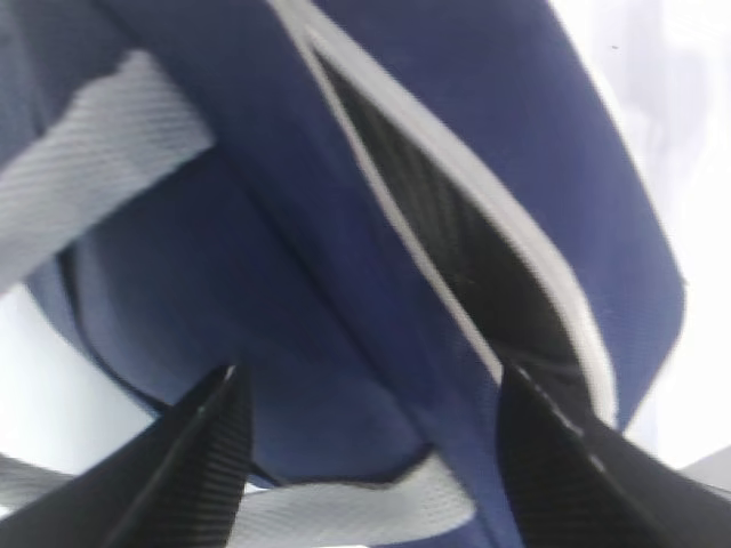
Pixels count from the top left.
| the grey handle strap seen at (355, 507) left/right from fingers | 0.005 m to the left. |
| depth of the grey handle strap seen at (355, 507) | 0.137 m. |
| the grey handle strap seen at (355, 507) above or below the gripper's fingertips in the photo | Below. |
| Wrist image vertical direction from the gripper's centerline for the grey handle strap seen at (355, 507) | Down. |
